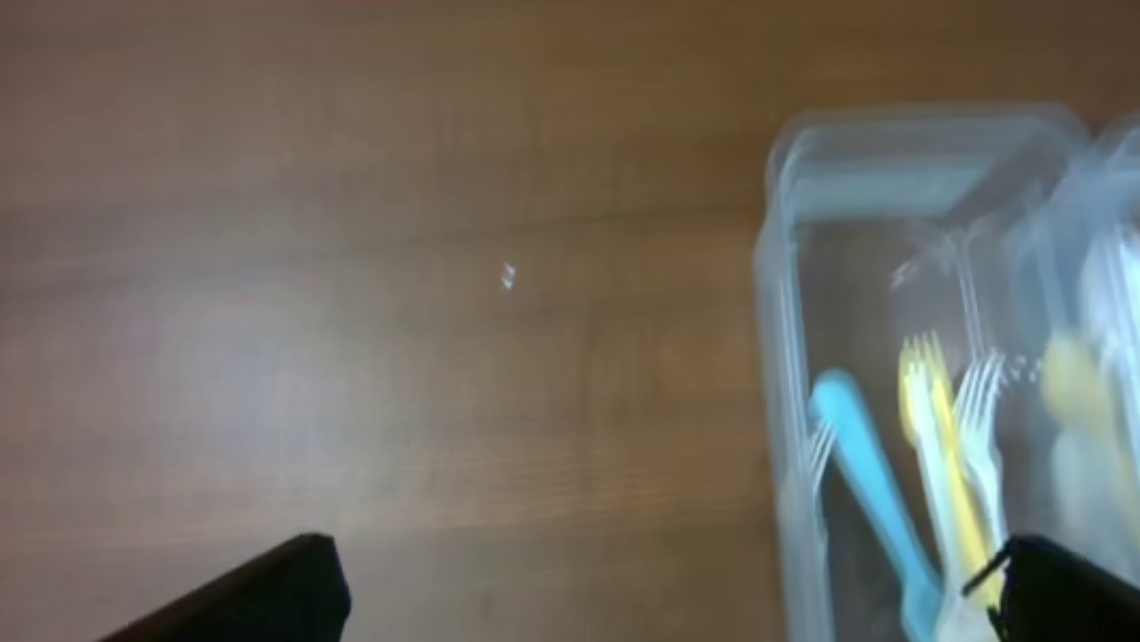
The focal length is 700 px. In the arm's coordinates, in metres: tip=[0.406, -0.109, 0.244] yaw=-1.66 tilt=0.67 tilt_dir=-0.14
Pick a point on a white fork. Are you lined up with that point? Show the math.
White fork: pixel (978, 396)
Where the gripper would land, going straight down: (647, 498)
Error right in the image: about 0.171 m
Error up in the image: about 0.052 m
Image right, in the arm's axes = (cos(yaw), sin(yaw)) = (cos(-1.66), sin(-1.66)) = (-0.089, -0.996)
Image up, in the arm's axes = (-sin(yaw), cos(yaw)) = (0.996, -0.089)
Move = error right * image right + error up * image up = 0.171 * (-0.089, -0.996) + 0.052 * (0.996, -0.089) = (0.037, -0.175) m
Goal = tip + move = (0.406, -0.109) + (0.037, -0.175) = (0.443, -0.284) m
Length of the move = sqrt(0.037^2 + (-0.175)^2) = 0.179 m
Lined up (within 0.02 m)? 0.179 >= 0.02, so no
